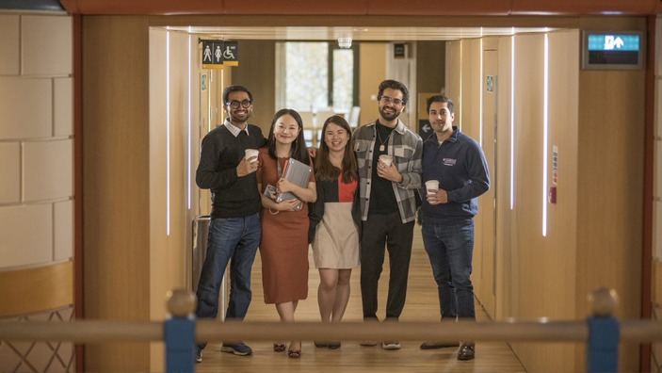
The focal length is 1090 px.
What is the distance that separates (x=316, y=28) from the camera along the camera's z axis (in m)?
5.84

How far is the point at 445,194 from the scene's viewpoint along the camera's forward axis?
6.59 metres

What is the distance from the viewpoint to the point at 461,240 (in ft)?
22.0

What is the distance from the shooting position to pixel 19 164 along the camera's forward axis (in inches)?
214

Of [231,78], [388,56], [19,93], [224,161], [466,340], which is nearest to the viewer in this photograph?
[466,340]

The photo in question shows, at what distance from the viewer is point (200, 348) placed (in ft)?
22.1

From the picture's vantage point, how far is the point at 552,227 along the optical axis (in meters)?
6.06

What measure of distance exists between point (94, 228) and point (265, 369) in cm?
141

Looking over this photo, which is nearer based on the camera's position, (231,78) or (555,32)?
(555,32)

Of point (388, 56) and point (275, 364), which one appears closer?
point (275, 364)

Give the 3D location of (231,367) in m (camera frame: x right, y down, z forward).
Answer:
(-0.60, 1.09, 6.59)

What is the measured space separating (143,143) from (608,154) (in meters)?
2.45

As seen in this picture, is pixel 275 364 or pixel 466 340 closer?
pixel 466 340

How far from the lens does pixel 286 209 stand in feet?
21.7

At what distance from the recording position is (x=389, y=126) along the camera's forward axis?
688 centimetres

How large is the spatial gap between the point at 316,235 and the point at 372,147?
0.65 metres

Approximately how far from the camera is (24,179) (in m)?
5.46

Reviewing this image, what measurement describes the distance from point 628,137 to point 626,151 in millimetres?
75

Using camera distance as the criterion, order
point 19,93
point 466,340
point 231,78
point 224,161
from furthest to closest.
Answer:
1. point 231,78
2. point 224,161
3. point 19,93
4. point 466,340

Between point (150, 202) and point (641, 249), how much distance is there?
262 centimetres

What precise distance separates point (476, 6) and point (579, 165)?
3.28 ft

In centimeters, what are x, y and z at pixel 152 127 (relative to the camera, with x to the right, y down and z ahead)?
(-95, -31, 584)

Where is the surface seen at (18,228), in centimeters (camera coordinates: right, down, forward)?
(-156, 21, 546)
